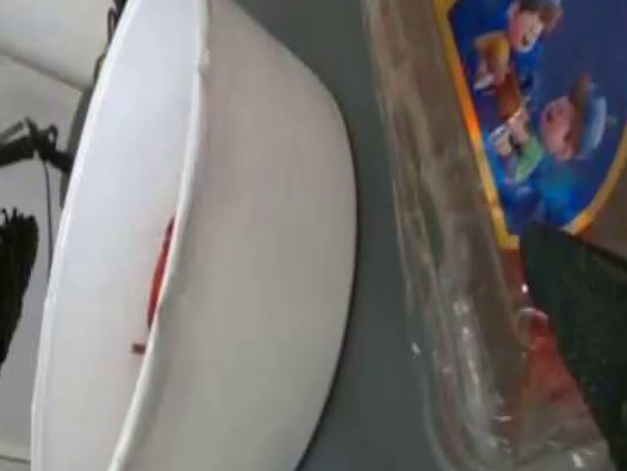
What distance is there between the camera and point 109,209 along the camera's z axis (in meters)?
0.378

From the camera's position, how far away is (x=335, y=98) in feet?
0.976

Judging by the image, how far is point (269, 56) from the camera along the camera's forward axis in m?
0.248

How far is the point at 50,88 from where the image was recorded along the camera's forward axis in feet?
2.963

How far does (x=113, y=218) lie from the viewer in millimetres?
380

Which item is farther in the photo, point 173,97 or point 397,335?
point 173,97

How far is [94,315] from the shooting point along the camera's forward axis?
370 millimetres

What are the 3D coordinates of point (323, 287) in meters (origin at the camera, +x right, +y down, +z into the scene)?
(0.003, 0.016, 0.239)

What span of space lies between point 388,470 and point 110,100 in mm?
245

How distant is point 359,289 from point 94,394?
0.621 feet

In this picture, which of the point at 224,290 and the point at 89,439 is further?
the point at 89,439

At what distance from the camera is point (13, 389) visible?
0.951 metres

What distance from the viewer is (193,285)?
193 mm

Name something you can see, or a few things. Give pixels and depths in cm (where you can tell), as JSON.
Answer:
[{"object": "bowl", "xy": [219, 282], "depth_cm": 20.1}, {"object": "tray", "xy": [517, 104]}]

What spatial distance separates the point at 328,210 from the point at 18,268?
5.87 inches

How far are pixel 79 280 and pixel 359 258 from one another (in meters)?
0.209

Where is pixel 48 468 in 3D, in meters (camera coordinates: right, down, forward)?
(-0.148, 0.097, 0.306)

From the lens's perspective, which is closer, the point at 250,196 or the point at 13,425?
the point at 250,196
